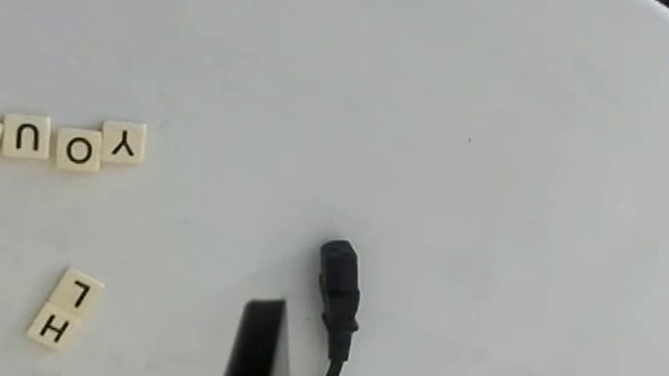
How far into the scene is the point at [615, 115], counting from the camera?
Options: 479 millimetres | 1009 millimetres
Answer: 479 millimetres
How much extra distance from the camera does the point at [596, 307] have compared with the point at [364, 53]?
Options: 77 millimetres | 27 millimetres | 45 millimetres | 130 millimetres
Answer: 77 millimetres
Find the distance between the point at [364, 53] and the point at [615, 115].
Options: 92 millimetres | 151 millimetres
Answer: 151 millimetres
Can you tell how far the point at [67, 318] is from the camera?
Options: 260 millimetres | 404 millimetres | 167 millimetres
Answer: 404 millimetres
What's the camera depth reading for the point at [550, 11]?
Options: 217 millimetres | 150 millimetres | 454 millimetres | 314 millimetres
Answer: 454 millimetres
Range to the point at [405, 235]?
Options: 236 millimetres | 122 millimetres | 455 millimetres
Answer: 455 millimetres
Find the distance between the point at [388, 122] and the point at [550, 11].
Options: 213 millimetres | 104 millimetres
Answer: 104 millimetres
